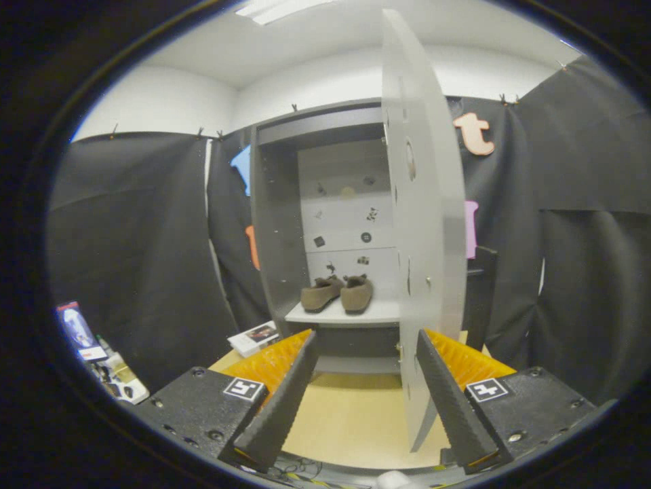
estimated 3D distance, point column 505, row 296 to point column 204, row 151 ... 208 cm
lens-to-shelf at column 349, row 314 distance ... 58 cm
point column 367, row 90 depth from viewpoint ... 97 cm
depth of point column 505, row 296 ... 84 cm
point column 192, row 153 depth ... 115 cm
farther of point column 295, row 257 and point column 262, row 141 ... point column 295, row 257
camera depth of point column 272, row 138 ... 53 cm
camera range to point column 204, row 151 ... 123 cm
